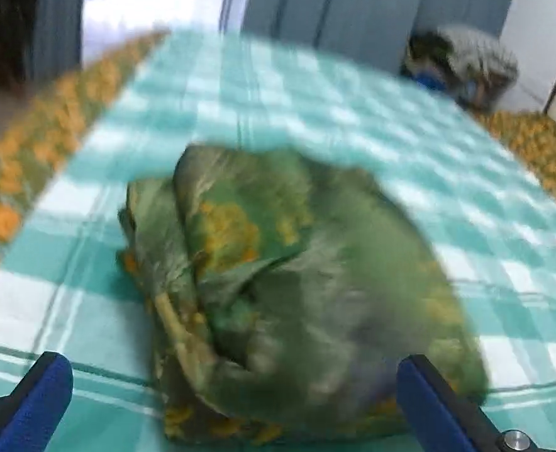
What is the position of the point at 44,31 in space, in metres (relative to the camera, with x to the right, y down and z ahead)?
(-1.358, -1.206, 1.819)

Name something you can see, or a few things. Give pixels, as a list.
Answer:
- folded green garment [297,294]

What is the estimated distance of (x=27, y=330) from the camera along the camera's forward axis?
25.4 cm

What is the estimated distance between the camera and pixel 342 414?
184mm

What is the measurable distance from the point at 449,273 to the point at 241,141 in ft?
1.25

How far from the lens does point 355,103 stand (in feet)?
3.49

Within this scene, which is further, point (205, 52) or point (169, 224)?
point (205, 52)

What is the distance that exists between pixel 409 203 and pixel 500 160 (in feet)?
2.48

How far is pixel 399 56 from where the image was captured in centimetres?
217.2

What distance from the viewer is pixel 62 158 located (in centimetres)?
45.5

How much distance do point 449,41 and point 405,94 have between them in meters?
1.18

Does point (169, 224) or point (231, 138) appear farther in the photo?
point (231, 138)

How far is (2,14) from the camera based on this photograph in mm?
1449

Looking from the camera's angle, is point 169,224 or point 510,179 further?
point 510,179

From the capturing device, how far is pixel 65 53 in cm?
203.5

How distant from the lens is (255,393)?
0.17 m

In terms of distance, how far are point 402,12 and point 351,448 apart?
2.41 m

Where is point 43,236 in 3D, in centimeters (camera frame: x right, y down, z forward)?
(-23.1, 0.8, 33.7)
